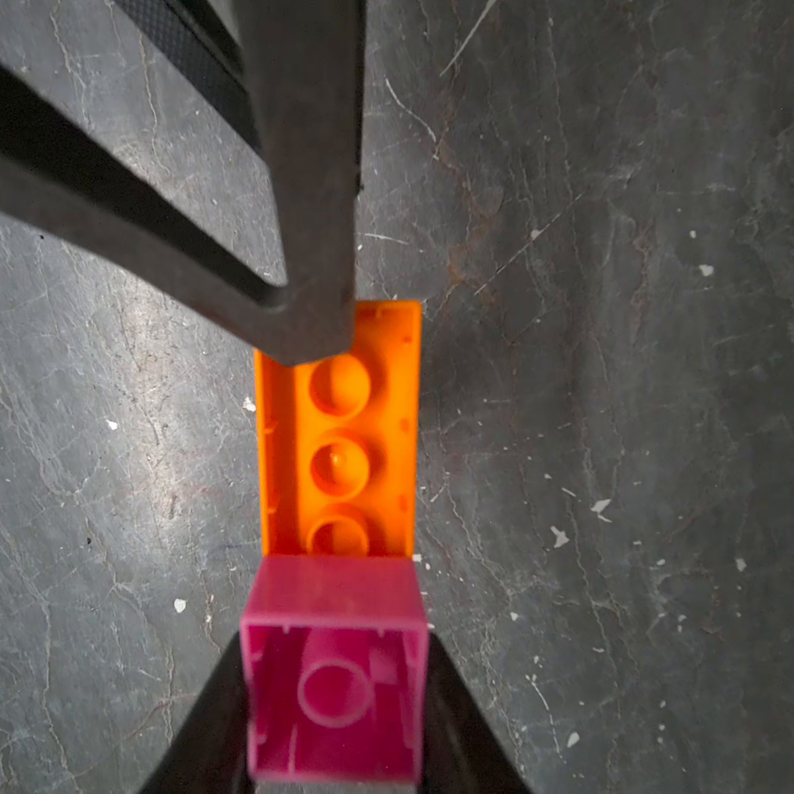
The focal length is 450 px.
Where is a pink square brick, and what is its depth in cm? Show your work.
Position in the image: (333, 618)
Opposite edges: (244, 668), (425, 669)
Apparent size = √((425 - 244)² + (669 - 668)²) = 181 px
Physical size ≈ 3.1 cm
Depth = focal length · physical size / apparent size = 450 · 3.1 / 181 = 7.7 cm
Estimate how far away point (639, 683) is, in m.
0.237
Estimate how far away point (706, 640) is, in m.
0.231
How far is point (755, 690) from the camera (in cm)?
23.5
